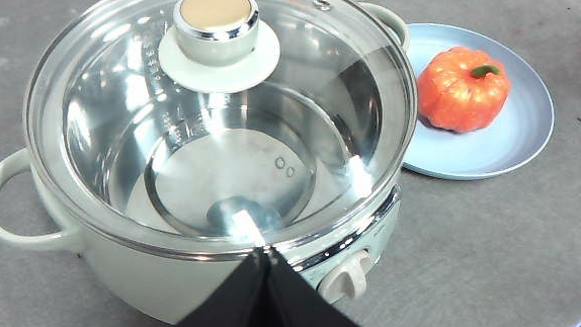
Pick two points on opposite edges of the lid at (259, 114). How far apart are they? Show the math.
Physical size ≈ 23.4 cm
Edges: (25, 114), (414, 114)
Apparent size = 414 − 25 = 389 px
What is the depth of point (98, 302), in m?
0.355
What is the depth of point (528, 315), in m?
0.351
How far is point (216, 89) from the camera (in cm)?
25.1
